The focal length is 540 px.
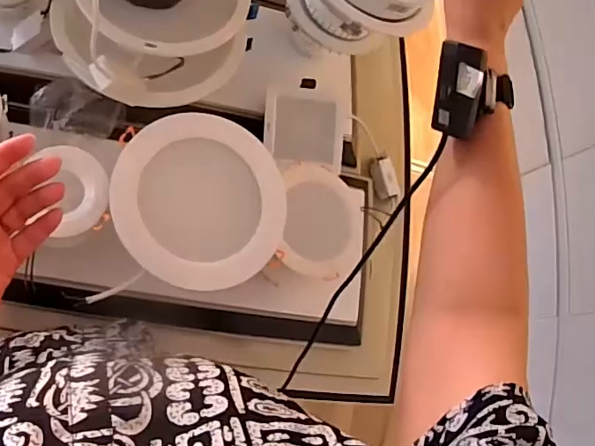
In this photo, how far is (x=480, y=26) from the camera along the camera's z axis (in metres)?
0.405

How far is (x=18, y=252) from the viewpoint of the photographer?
349mm

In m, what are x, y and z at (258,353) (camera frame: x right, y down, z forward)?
(-0.042, 0.156, 0.644)

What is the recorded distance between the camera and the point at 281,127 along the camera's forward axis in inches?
25.52

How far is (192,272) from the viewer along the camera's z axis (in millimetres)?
484

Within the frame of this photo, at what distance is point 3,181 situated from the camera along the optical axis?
330mm

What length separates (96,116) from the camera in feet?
1.881

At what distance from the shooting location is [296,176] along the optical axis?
0.588 meters

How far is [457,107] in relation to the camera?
0.386 metres

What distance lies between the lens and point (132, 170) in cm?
47.5
